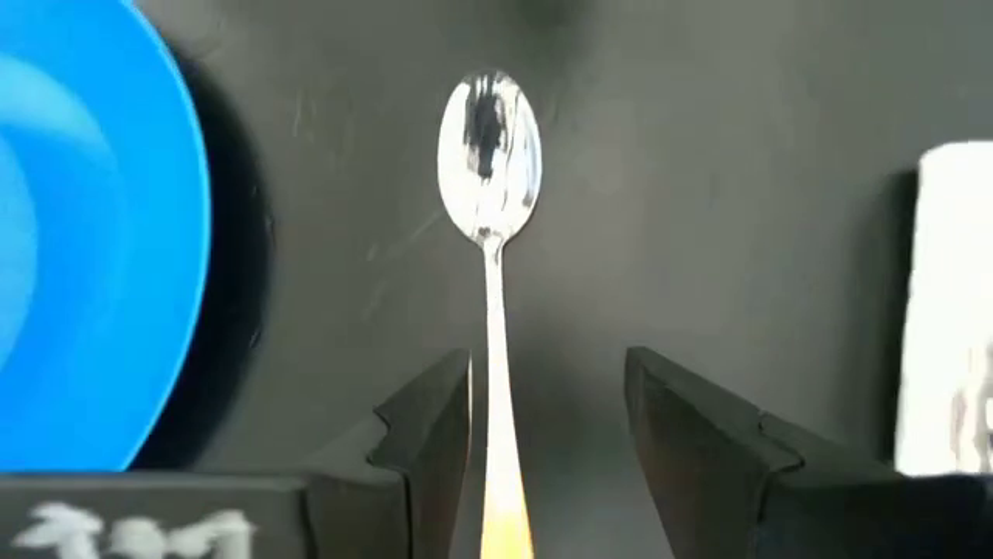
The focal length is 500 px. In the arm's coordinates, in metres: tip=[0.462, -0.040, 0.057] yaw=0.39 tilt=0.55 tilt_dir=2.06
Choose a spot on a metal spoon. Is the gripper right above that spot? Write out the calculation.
Metal spoon: at (487, 138)
Where the gripper would land: (541, 372)
Error right in the picture: about -0.016 m
Error up in the picture: about 0.071 m
Picture right, in the arm's axes = (cos(yaw), sin(yaw)) = (cos(0.39), sin(0.39)) = (0.925, 0.380)
Picture up, in the arm's axes = (-sin(yaw), cos(yaw)) = (-0.380, 0.925)
Move = error right * picture right + error up * picture up = -0.016 * (0.925, 0.380) + 0.071 * (-0.380, 0.925) = (-0.042, 0.060) m
Target = tip + move = (0.462, -0.040) + (-0.042, 0.060) = (0.420, 0.020) m
Length of the move = sqrt((-0.042)^2 + 0.060^2) = 0.073 m
Lined up (within 0.02 m)? 0.073 >= 0.02, so no
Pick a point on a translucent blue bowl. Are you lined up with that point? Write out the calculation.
Translucent blue bowl: at (104, 184)
Where the gripper would land: (541, 372)
Error right in the picture: about -0.154 m
Error up in the picture: about 0.063 m
Picture right, in the arm's axes = (cos(yaw), sin(yaw)) = (cos(0.39), sin(0.39)) = (0.925, 0.380)
Picture up, in the arm's axes = (-sin(yaw), cos(yaw)) = (-0.380, 0.925)
Move = error right * picture right + error up * picture up = -0.154 * (0.925, 0.380) + 0.063 * (-0.380, 0.925) = (-0.166, 0.000) m
Target = tip + move = (0.462, -0.040) + (-0.166, 0.000) = (0.296, -0.040) m
Length of the move = sqrt((-0.166)^2 + 0.000^2) = 0.166 m
Lined up (within 0.02 m)? 0.166 >= 0.02, so no
